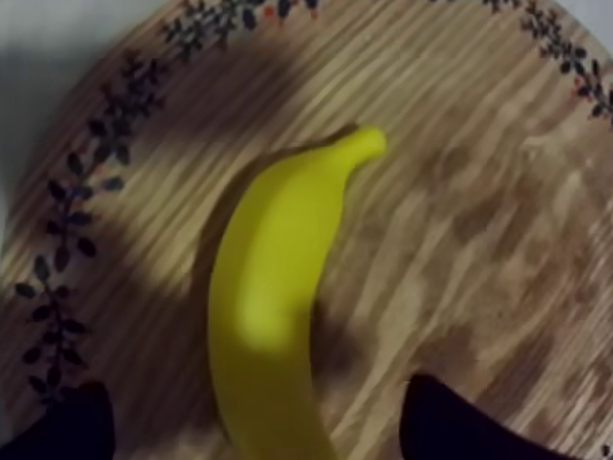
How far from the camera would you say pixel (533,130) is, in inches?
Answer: Around 9 inches.
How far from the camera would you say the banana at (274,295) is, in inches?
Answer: Around 7 inches.
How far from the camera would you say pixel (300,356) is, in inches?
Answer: Around 7 inches.
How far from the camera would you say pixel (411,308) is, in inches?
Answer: Around 8 inches.
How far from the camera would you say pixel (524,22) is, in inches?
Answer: Around 8 inches.
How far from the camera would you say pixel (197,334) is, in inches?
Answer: Around 8 inches.
